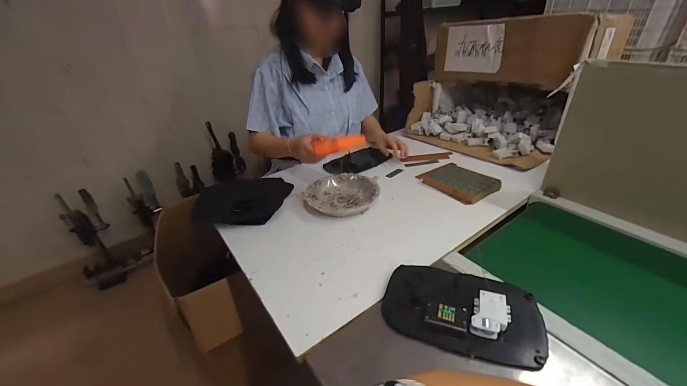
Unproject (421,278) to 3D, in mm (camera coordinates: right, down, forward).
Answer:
(133, 145, 502)

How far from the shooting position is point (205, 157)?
1844 mm

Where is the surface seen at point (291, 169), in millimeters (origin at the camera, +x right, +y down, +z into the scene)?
(-177, -80, 1008)

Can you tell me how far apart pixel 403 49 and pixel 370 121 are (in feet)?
3.453

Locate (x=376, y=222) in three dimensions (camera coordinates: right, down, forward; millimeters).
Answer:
(77, 68, 691)

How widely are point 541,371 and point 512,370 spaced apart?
0.112ft

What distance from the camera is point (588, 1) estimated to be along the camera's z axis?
163.2 centimetres

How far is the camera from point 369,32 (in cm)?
212.4

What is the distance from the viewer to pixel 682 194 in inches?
25.93

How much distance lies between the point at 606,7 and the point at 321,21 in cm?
170.9

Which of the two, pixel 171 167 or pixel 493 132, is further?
pixel 171 167

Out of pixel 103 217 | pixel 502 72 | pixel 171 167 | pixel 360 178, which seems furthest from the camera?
pixel 171 167

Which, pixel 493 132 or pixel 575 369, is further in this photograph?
pixel 493 132

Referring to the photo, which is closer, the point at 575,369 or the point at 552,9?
the point at 575,369

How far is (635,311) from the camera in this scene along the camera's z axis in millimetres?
646

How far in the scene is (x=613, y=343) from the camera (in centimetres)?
69.0

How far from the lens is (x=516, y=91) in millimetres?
1193

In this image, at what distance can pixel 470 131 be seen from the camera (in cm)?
106.4

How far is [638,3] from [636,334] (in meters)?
1.726

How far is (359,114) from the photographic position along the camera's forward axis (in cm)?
109.8

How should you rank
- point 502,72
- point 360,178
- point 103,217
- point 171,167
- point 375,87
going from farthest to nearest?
point 375,87
point 171,167
point 103,217
point 502,72
point 360,178

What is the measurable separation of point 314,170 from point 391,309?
617 millimetres

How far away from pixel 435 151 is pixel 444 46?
0.426 meters
